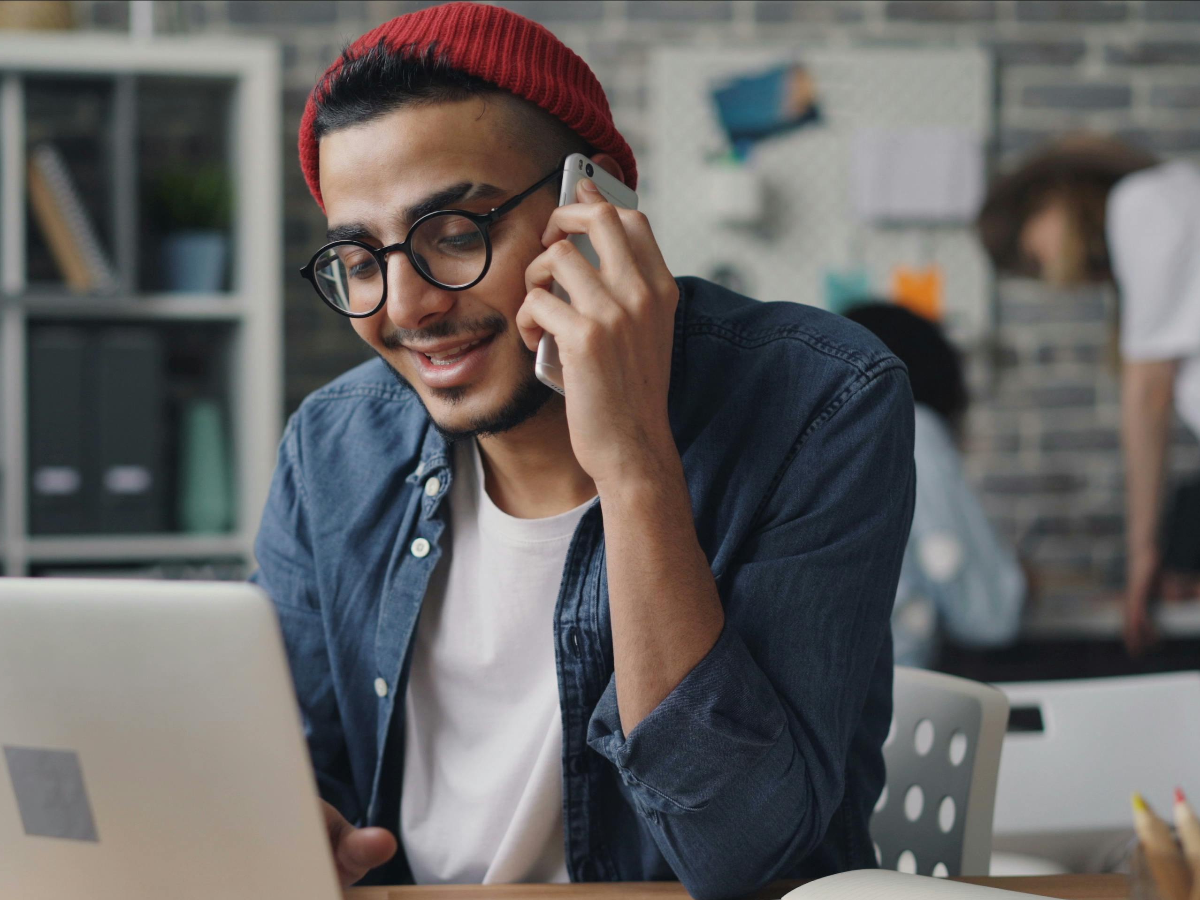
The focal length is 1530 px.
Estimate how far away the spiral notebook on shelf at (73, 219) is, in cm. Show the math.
Endpoints: (33, 148), (100, 293)
Actual size ≈ 33.1 cm
Size in the image = √((100 − 33)² + (293 − 148)²) = 160 px
Depth = focal length × actual size ÷ size in the image = 1530 × 33.1 ÷ 160 = 316.5 cm
